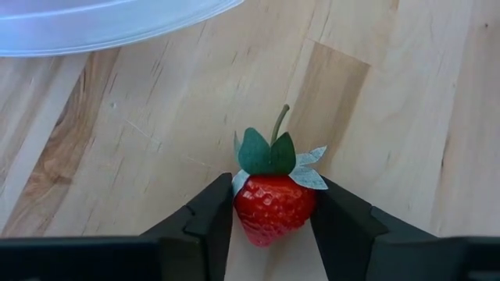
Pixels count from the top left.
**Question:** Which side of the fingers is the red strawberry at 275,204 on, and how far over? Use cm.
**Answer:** 0.2 left

